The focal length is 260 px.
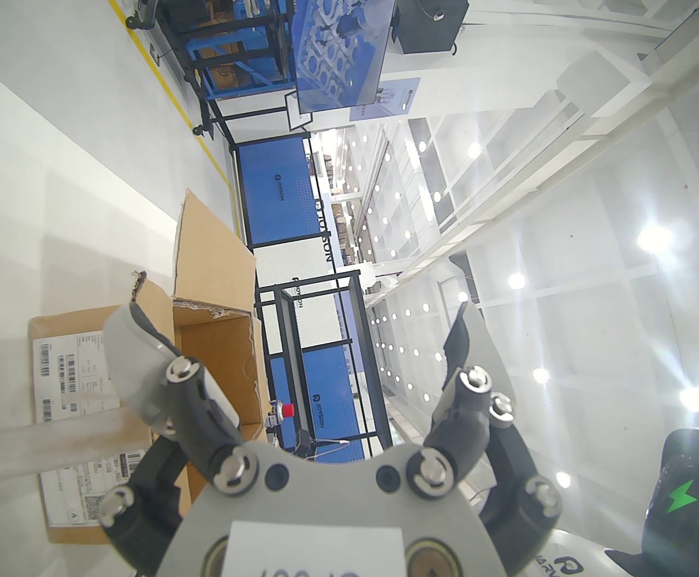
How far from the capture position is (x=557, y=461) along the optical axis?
401.1cm

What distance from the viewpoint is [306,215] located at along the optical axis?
11.592ft

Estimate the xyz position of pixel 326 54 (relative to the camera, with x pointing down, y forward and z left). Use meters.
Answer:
(-1.985, 2.079, 0.059)

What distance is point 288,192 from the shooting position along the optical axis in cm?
356.8

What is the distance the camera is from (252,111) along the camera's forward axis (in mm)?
3128

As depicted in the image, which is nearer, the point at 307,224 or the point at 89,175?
the point at 89,175

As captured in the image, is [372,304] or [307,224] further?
[372,304]

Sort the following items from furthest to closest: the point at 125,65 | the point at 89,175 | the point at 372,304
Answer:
the point at 372,304 > the point at 125,65 > the point at 89,175

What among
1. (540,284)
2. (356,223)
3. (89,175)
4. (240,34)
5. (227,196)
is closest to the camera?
(89,175)

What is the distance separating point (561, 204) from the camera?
4.05m

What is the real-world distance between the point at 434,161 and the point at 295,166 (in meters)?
2.66

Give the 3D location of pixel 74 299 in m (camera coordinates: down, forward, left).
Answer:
(0.008, 0.312, 0.328)

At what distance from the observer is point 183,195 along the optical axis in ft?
6.61

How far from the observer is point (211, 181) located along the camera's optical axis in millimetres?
2671

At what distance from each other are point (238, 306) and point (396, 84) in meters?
3.93

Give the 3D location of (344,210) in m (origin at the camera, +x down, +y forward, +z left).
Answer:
(-1.581, 4.988, -0.199)

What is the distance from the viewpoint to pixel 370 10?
5.897 feet

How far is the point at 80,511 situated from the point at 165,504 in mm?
260

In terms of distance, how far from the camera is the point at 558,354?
402.9cm

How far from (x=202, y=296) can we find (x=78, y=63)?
1.67 metres

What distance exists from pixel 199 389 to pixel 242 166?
4.16 metres

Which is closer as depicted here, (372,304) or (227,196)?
(227,196)

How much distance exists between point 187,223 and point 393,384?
6.10 meters
